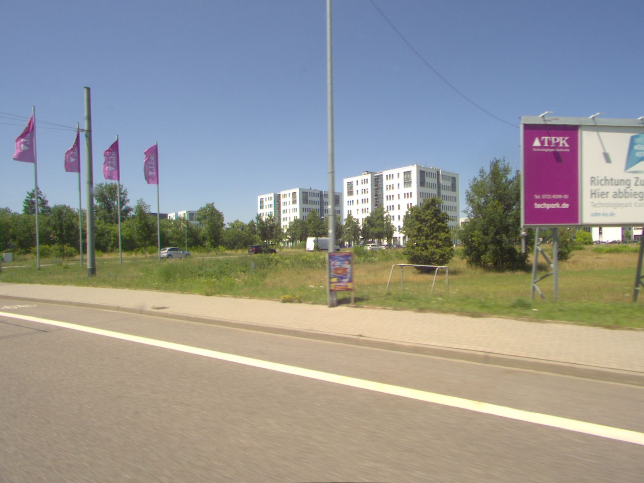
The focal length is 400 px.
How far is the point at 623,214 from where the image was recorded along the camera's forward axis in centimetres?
1500

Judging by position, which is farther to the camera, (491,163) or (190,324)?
(491,163)

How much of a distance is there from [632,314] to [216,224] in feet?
205

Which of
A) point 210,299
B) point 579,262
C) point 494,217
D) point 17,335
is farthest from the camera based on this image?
point 579,262

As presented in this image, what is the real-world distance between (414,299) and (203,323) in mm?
4924

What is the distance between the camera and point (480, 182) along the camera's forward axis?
49469 mm

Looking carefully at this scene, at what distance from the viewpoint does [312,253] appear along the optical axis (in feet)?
186

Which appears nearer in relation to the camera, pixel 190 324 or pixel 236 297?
pixel 190 324

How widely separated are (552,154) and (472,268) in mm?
34748

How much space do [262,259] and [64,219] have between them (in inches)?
993

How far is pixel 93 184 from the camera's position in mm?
20275

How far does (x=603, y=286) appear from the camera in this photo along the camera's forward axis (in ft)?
102

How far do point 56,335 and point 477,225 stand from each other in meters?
46.5

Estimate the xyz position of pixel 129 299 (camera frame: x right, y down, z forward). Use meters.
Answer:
(-5.38, 1.58, 11.30)

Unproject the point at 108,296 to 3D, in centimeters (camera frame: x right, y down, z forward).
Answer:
(-654, 161, 1239)

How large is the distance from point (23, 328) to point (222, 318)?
3.77 meters

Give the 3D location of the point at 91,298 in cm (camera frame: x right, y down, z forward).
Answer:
(-679, 162, 1194)

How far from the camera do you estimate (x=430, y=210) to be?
1754 inches

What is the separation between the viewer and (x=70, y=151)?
35.2 meters

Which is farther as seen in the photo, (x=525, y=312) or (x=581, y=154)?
(x=581, y=154)

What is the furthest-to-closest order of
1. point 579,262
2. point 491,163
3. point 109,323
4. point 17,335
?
point 579,262 → point 491,163 → point 109,323 → point 17,335

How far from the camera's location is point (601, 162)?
1498 cm

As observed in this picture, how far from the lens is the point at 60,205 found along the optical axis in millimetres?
50211
